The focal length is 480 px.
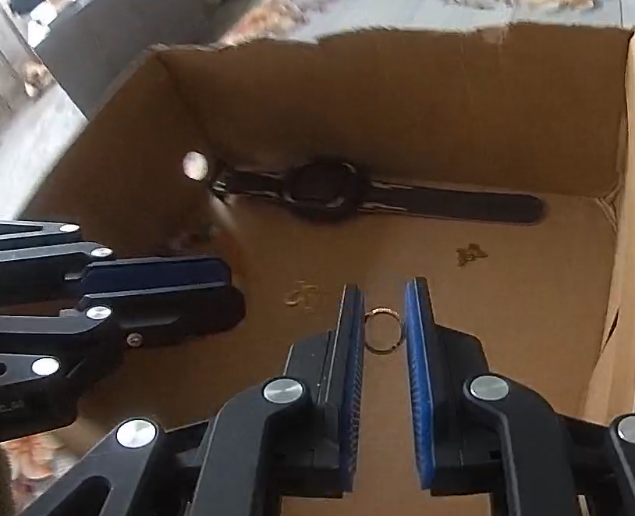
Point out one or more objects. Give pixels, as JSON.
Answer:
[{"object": "ring", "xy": [384, 330]}]

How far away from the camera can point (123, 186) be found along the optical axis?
300 mm

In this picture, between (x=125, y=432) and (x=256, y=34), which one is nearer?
(x=125, y=432)

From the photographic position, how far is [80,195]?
0.900 ft

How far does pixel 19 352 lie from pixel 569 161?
0.832 ft

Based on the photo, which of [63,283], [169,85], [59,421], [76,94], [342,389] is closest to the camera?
[342,389]

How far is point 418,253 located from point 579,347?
10.4cm

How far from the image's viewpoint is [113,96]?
0.277 m

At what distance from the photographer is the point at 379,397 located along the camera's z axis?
23.0cm

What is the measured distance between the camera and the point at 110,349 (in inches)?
5.05

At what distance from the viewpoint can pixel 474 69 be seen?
0.662 feet

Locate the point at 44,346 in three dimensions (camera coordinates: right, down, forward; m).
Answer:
(-0.076, 0.027, 0.116)

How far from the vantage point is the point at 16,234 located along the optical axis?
165 millimetres

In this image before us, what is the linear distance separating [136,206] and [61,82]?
4.458 feet

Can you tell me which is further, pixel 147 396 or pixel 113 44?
pixel 113 44

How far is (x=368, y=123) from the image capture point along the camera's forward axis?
0.267 m

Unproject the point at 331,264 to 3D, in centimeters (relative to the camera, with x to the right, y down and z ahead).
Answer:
(0.8, 0.4, 28.4)

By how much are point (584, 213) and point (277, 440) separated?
0.226 m
